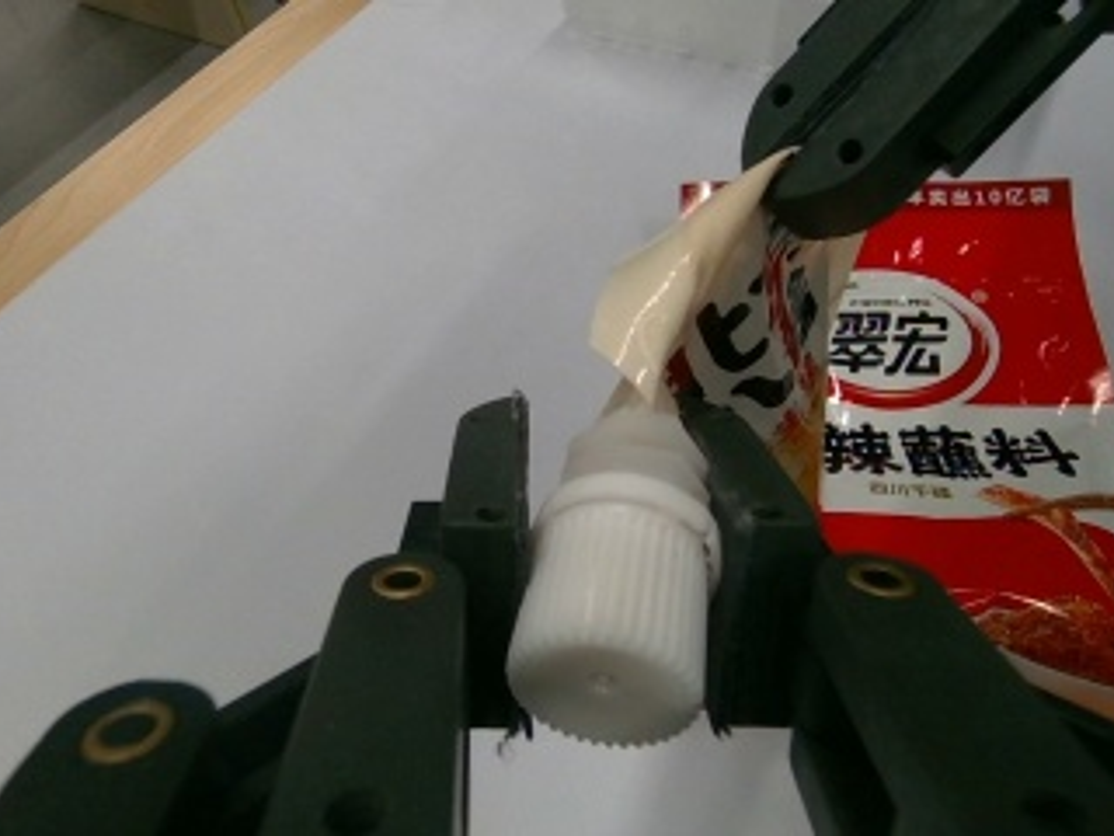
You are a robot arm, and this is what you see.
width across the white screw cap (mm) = 19
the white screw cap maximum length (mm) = 39
